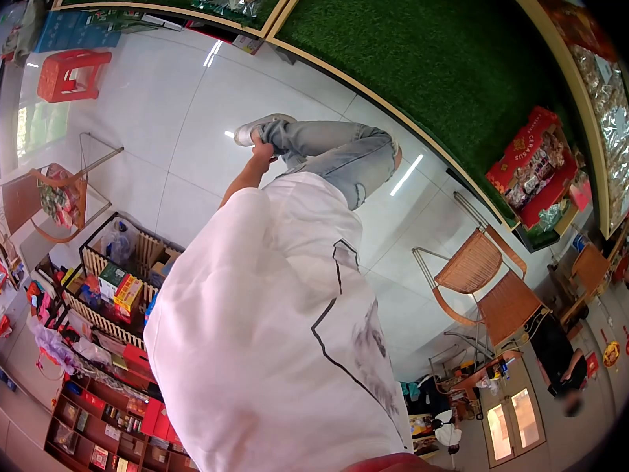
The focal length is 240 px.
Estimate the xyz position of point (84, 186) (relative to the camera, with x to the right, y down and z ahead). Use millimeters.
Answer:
(-1312, -294, 880)

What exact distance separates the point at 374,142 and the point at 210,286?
0.567m

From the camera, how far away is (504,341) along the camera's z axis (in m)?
1.018

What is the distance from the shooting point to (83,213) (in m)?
0.982

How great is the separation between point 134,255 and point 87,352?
104.1 centimetres

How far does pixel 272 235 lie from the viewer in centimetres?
39.1

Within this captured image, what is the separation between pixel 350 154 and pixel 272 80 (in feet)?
2.709

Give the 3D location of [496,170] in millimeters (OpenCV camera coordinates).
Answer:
(669, -237, 670)

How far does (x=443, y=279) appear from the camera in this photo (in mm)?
1305

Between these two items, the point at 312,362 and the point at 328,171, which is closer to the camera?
the point at 312,362

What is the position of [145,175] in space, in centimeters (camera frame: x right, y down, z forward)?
(-115.0, -42.2, 131.8)

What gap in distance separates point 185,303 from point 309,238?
0.900 feet

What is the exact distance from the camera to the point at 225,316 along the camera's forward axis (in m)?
0.146

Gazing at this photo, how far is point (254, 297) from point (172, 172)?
1.478 metres

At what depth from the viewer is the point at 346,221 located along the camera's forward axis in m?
0.489

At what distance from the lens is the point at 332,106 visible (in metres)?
1.126

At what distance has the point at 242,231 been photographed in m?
0.231

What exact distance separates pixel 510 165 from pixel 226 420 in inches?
38.64

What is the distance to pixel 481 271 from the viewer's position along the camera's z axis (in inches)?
50.28
